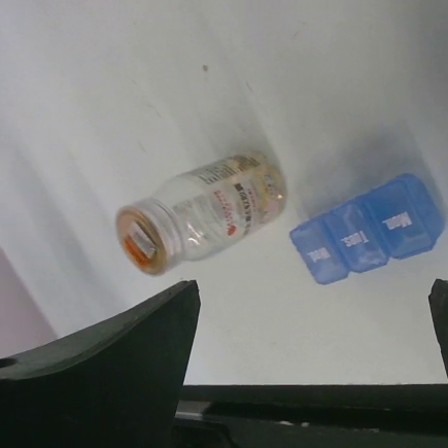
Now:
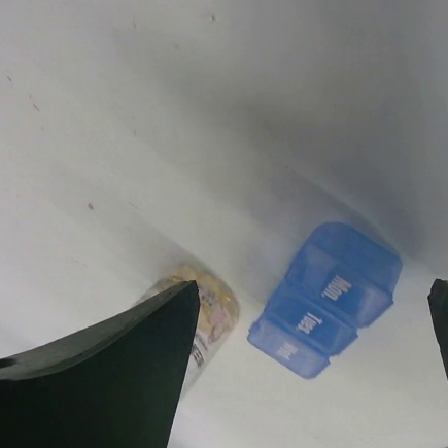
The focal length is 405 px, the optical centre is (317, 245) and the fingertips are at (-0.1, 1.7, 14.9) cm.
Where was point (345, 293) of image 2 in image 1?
[402, 227]
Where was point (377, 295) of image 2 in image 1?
[424, 238]
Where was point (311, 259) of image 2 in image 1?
[387, 194]
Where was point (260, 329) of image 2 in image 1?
[307, 228]
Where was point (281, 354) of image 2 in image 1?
[311, 256]
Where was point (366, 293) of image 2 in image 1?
[417, 233]
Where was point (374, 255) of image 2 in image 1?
[432, 211]
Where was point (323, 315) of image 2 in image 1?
[370, 238]
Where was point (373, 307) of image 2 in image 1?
[413, 246]
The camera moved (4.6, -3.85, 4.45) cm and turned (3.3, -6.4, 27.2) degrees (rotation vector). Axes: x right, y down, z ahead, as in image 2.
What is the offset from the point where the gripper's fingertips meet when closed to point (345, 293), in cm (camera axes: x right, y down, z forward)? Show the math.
Same point in image 1: (402, 227)
Lens distortion: small
Without the rotation = (402, 227) rotated by (-3.3, 6.4, -27.2) degrees = (436, 201)
Parallax in y = 201 - 293 = -92 px
Pixels from centre = 201 - 245 = -44 px
Depth = (focal length * move down - pixels from centre * move ahead) / parallax = (405 * (-3.85) - (-44) * 4.45) / (-92) = (-1559.25 - (-195.8)) / (-92) = -1363.45 / (-92) = 14.8 cm
Right of the camera = (x - centre x) * depth / focal length = (345 - 317) * 14.8 / 405 = 1.0 cm
Down from the camera = (y - centre y) * depth / focal length = (293 - 245) * 14.8 / 405 = 1.8 cm
Offset = (right, down, depth) - fingertips = (1.0, 1.8, 14.8) - (-0.1, 1.7, 14.9) = (1.1, 0.1, -0.1) cm
If I closed now, would that point be between the fingertips? yes
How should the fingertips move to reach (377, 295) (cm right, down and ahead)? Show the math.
Same point in image 1: (424, 238)
Lens distortion: small
Without the rotation = (424, 238) rotated by (-3.3, 6.4, -27.2) degrees = (462, 200)
Parallax in y = 200 - 295 = -95 px
Pixels from centre = 200 - 245 = -45 px
Depth = (focal length * move down - pixels from centre * move ahead) / parallax = (405 * (-3.85) - (-45) * 4.45) / (-95) = (-1559.25 - (-200.25)) / (-95) = -1359 / (-95) = 14.3 cm
Right of the camera = (x - centre x) * depth / focal length = (377 - 317) * 14.3 / 405 = 2.1 cm
Down from the camera = (y - centre y) * depth / focal length = (295 - 245) * 14.3 / 405 = 1.8 cm
Offset = (right, down, depth) - fingertips = (2.1, 1.8, 14.3) - (-0.1, 1.7, 14.9) = (2.2, 0.1, -0.6) cm
If I closed now, would that point be between the fingertips? maybe
